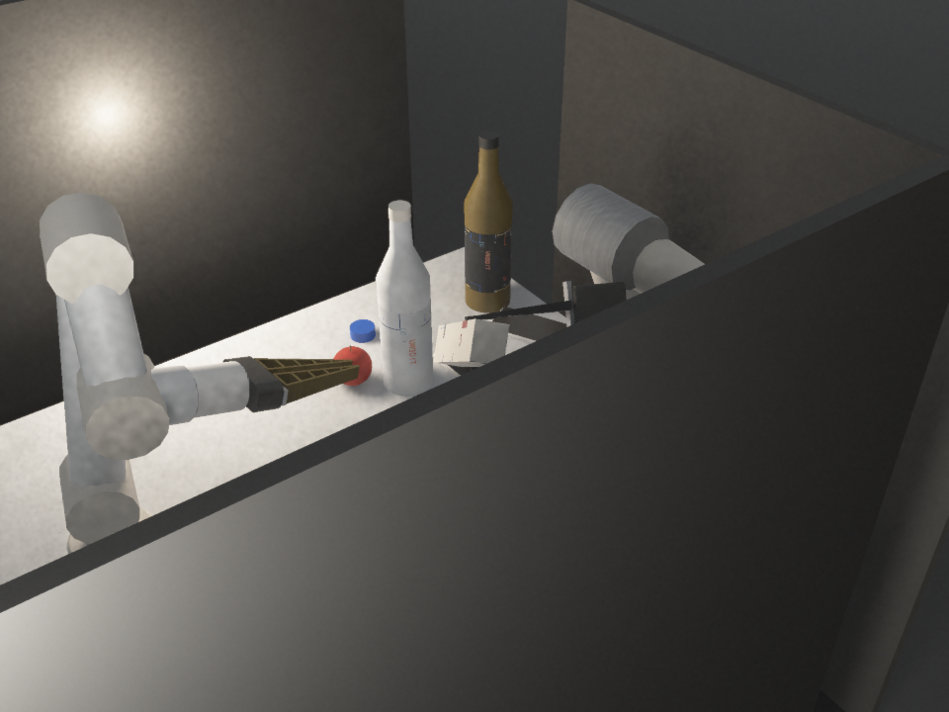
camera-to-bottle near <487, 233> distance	1.64 m
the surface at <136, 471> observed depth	1.44 m
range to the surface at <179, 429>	1.51 m
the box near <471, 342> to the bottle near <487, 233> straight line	0.54 m
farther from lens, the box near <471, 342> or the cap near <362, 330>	the cap
